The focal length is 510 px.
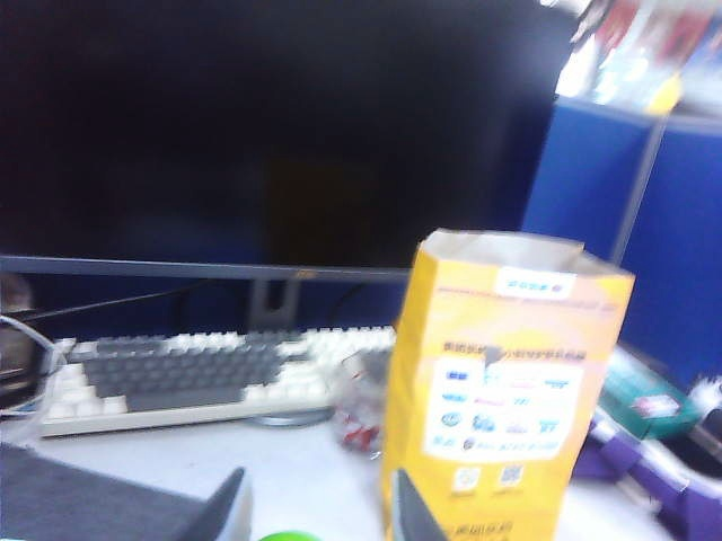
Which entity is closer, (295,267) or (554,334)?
(554,334)

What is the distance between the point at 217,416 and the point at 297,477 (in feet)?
0.380

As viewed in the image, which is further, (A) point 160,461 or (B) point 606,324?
(A) point 160,461

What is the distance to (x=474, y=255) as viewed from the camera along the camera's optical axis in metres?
0.468

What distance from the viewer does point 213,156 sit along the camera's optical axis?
512 mm

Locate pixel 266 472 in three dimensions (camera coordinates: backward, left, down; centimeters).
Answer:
(-51.6, 10.4, 20.2)

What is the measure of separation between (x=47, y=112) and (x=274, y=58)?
0.678ft

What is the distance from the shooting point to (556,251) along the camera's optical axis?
475 mm

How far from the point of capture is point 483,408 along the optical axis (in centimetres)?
40.3

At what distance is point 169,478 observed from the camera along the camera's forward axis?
48.7 centimetres

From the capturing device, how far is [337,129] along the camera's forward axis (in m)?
0.555

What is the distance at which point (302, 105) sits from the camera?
1.741 feet

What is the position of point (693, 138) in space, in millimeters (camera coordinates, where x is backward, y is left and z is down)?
(-866, -543, -226)

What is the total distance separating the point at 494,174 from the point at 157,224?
40.9 cm

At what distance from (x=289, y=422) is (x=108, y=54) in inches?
16.16

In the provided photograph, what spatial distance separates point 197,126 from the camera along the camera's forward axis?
49.7cm

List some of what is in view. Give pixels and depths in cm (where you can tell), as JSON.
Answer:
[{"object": "apple", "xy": [291, 537]}, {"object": "bag", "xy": [502, 395], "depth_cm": 40.0}]
